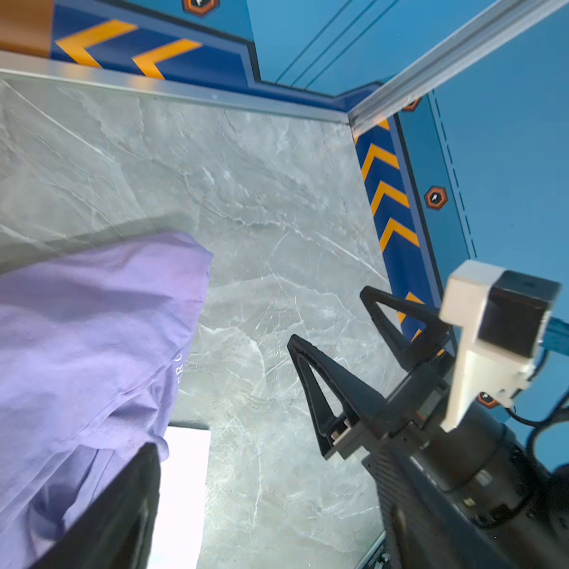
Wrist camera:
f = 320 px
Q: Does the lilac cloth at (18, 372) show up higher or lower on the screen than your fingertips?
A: higher
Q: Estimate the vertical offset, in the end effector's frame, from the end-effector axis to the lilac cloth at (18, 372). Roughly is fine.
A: 7 cm down
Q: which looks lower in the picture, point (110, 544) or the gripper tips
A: point (110, 544)
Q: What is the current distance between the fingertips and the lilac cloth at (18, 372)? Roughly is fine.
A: 22 cm
